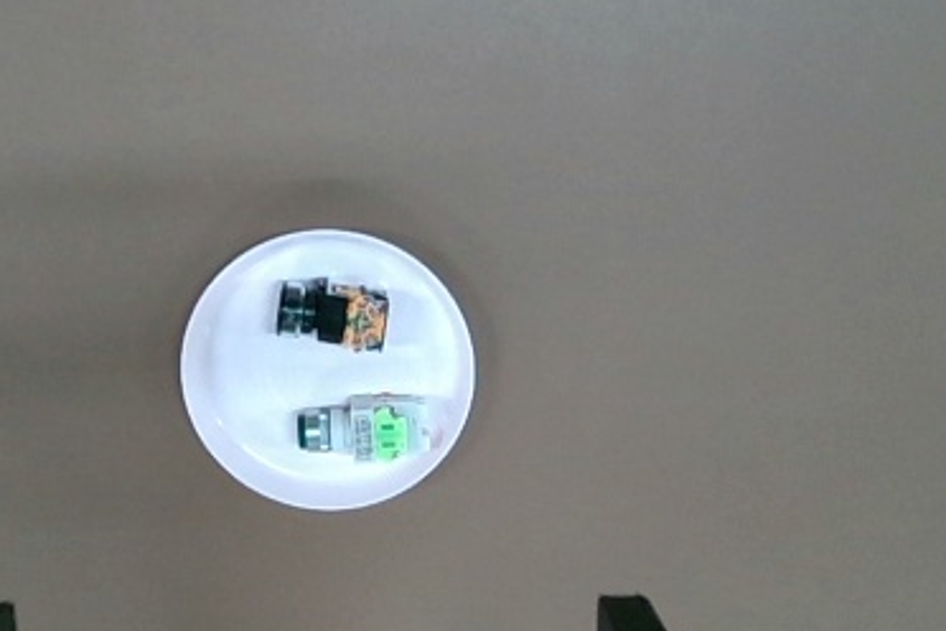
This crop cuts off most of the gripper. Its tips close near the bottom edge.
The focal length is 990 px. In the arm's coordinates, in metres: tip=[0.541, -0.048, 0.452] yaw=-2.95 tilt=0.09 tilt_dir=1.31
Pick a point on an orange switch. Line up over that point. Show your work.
Orange switch: pixel (329, 316)
Going straight down, the gripper lands at: (376, 207)
Error right in the picture ≈ -0.030 m
Error up in the picture ≈ -0.065 m
Picture right, in the arm's axes = (cos(yaw), sin(yaw)) = (cos(-2.95), sin(-2.95)) = (-0.982, -0.190)
Picture up, in the arm's axes = (-sin(yaw), cos(yaw)) = (0.190, -0.982)
Move = error right * picture right + error up * picture up = -0.030 * (-0.982, -0.190) + (-0.065) * (0.190, -0.982) = (0.017, 0.070) m
New position = tip + move = (0.541, -0.048) + (0.017, 0.070) = (0.558, 0.022) m
Distance to move = sqrt(0.017^2 + 0.070^2) = 0.072 m
Lined up before moving (within 0.02 m)? 0.072 >= 0.02, so no
